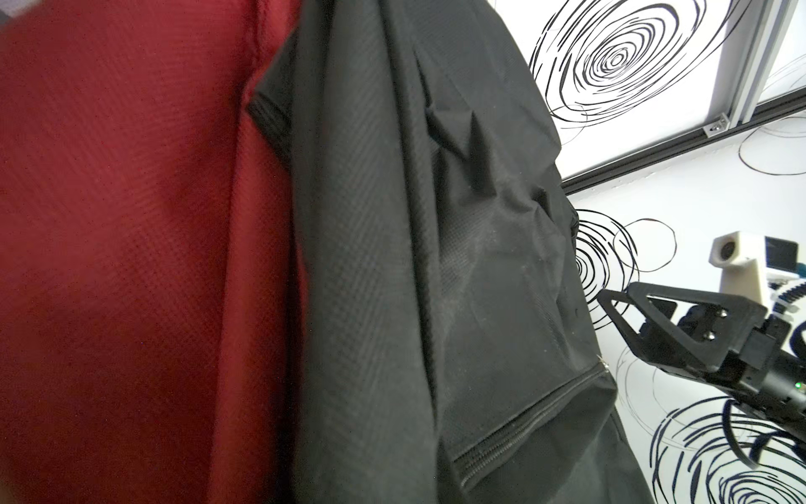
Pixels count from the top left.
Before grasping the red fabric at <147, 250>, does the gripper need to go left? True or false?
True
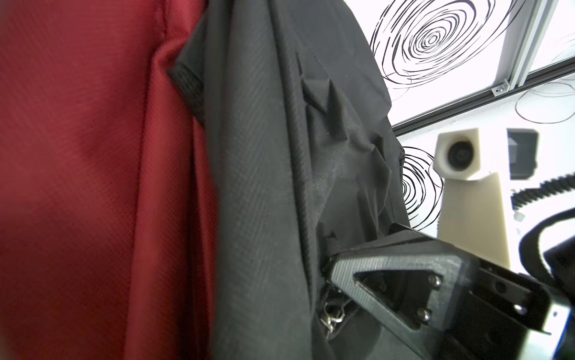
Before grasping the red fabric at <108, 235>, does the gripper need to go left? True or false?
True
